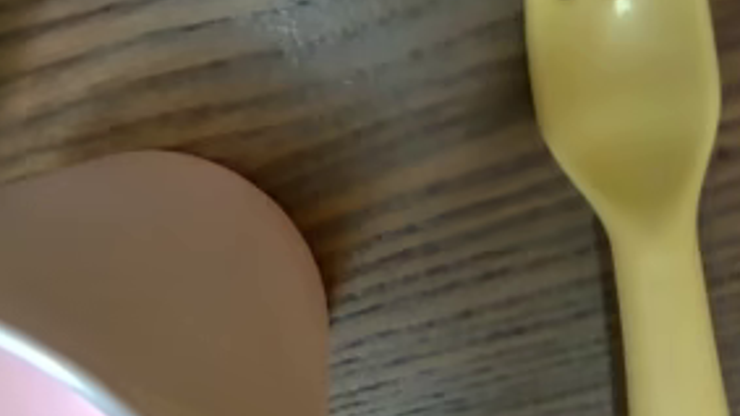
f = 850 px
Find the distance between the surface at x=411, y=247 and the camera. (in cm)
roughly 14.5 centimetres
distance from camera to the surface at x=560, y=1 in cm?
roughly 12.7 centimetres
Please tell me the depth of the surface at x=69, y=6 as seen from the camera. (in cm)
roughly 13.7 centimetres
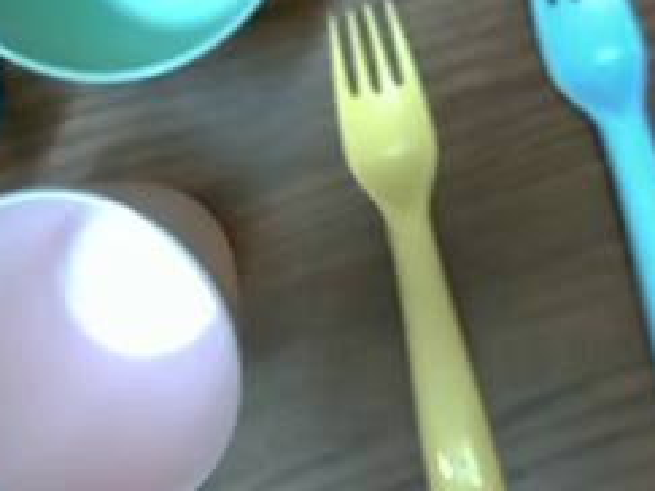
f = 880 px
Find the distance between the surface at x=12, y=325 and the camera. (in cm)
roughly 22.4 centimetres
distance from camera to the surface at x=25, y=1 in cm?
roughly 19.7 centimetres
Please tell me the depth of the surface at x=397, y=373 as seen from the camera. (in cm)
roughly 27.1 centimetres
